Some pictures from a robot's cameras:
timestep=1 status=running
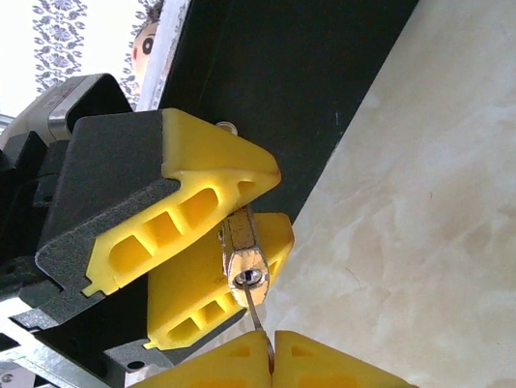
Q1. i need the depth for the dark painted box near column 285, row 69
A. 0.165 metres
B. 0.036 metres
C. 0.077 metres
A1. A

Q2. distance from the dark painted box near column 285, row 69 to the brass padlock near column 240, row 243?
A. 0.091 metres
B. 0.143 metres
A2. A

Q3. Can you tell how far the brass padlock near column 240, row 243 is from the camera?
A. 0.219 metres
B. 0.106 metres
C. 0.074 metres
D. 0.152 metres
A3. B

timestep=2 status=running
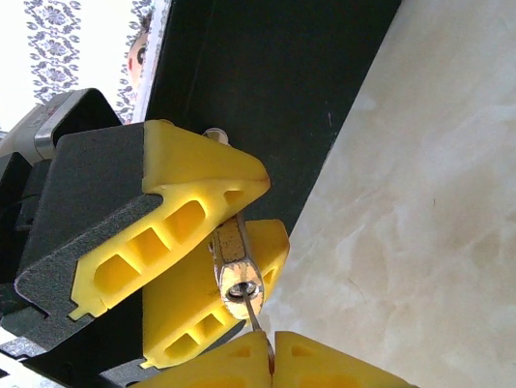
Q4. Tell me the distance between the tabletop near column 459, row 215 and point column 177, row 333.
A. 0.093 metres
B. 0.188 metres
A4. A

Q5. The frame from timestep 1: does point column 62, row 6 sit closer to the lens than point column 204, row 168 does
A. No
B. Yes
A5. A

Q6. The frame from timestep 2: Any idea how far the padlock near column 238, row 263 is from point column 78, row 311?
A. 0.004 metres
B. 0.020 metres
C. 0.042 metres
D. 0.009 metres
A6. C

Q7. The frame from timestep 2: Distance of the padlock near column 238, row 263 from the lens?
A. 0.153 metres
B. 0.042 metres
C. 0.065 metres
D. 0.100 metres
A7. D

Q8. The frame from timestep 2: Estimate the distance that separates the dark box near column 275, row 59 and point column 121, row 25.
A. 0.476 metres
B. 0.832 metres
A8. A

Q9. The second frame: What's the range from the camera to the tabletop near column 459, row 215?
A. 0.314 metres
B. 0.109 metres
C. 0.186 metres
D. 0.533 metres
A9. B

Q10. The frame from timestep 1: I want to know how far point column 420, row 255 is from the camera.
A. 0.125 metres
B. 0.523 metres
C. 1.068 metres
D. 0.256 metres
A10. A

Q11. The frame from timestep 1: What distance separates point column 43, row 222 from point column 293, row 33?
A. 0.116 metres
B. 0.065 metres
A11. A

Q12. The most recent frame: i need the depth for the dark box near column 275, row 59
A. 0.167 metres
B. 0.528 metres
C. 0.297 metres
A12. A

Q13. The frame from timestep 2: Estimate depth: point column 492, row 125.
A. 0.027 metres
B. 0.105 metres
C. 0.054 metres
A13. B

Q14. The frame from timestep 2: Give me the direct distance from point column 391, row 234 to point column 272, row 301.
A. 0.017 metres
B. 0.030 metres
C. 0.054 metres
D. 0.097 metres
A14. D

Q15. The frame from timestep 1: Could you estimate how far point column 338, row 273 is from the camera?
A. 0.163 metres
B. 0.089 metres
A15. A

